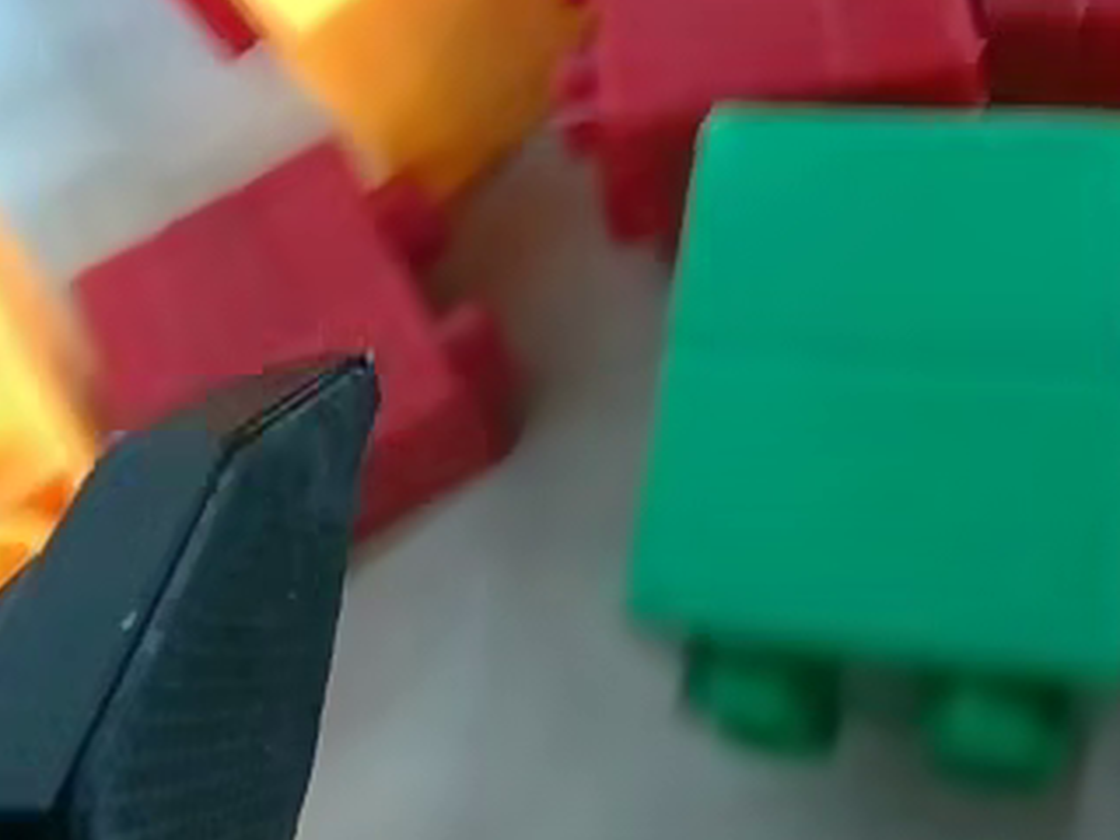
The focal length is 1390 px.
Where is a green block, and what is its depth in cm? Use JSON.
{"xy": [894, 460], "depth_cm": 8.7}
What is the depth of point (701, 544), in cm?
8.7
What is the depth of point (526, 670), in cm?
10.9
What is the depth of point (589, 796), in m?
0.103
